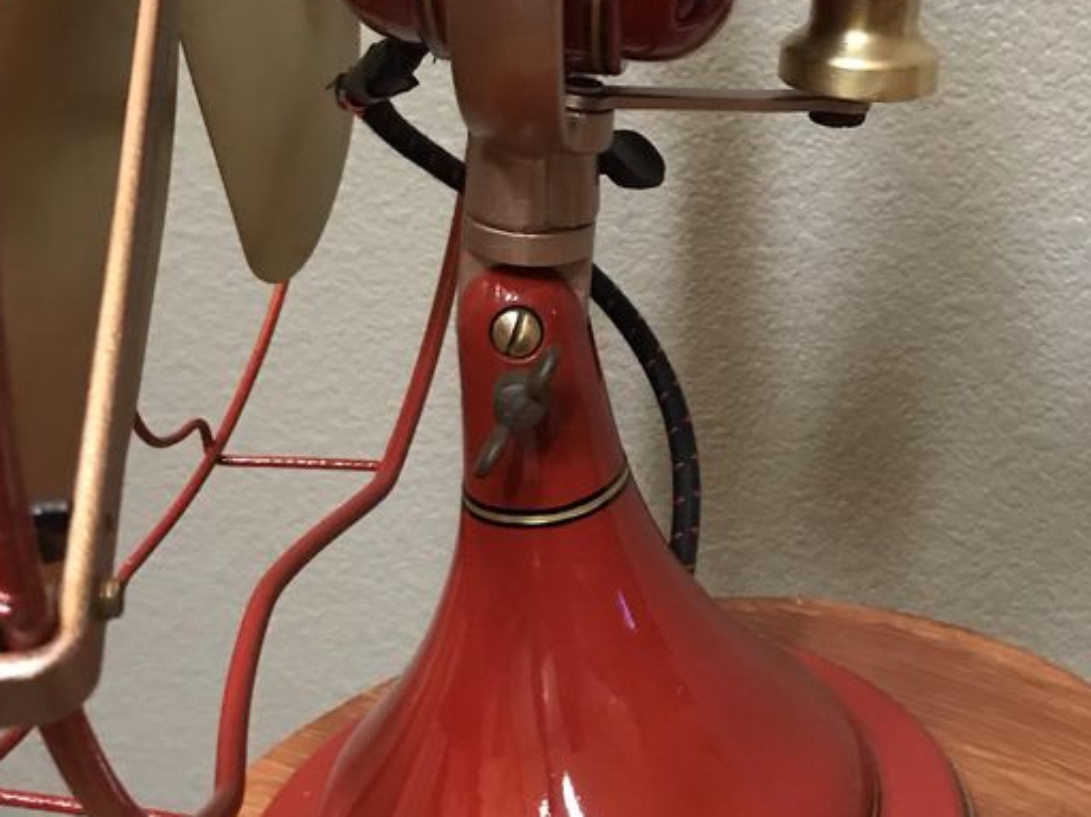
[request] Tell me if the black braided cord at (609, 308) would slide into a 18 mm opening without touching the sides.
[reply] yes
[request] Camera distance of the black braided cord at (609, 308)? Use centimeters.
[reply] Maybe 76 cm.
